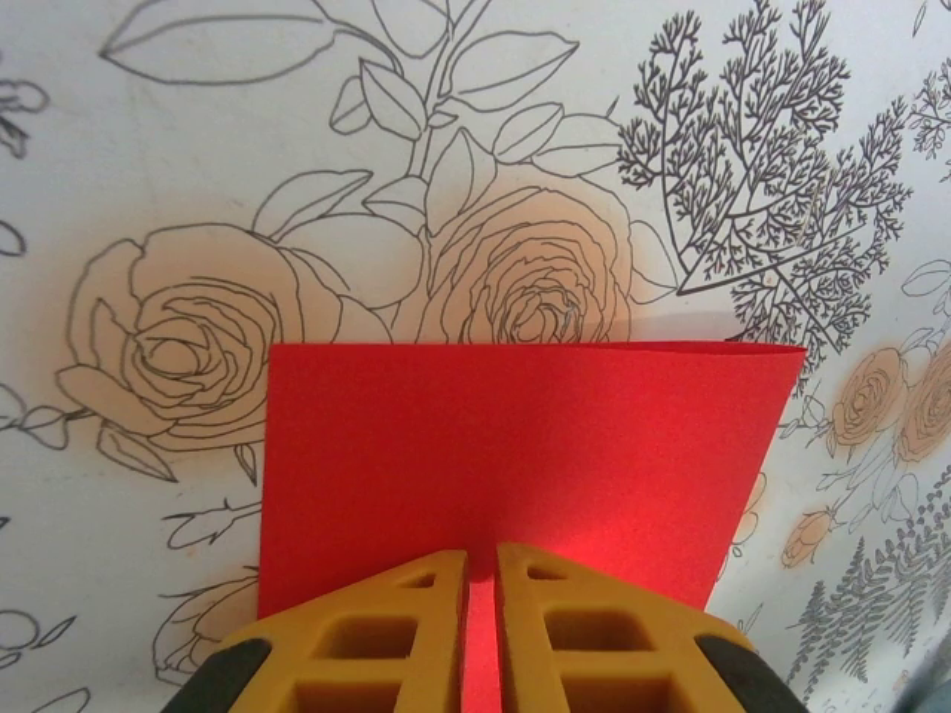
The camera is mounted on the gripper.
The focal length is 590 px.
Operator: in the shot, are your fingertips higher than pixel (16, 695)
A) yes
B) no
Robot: A) yes
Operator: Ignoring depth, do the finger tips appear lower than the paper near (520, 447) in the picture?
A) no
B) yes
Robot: B) yes
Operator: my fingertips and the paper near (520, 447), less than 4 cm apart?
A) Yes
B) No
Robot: A) Yes
